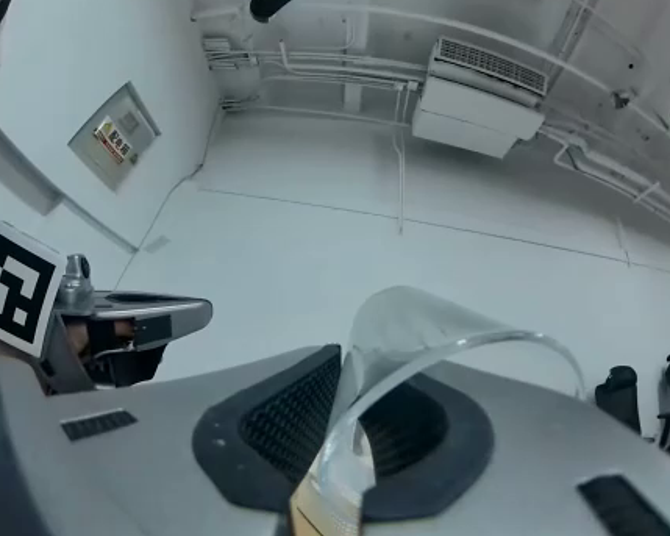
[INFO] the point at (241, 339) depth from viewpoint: 135.1 centimeters.
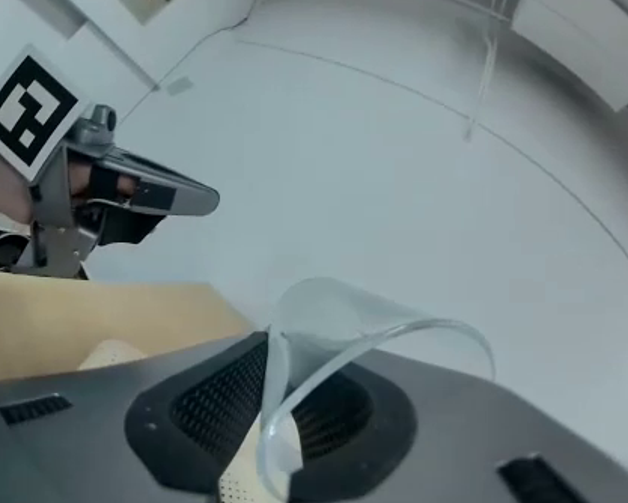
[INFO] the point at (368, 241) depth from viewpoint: 95.1 centimeters.
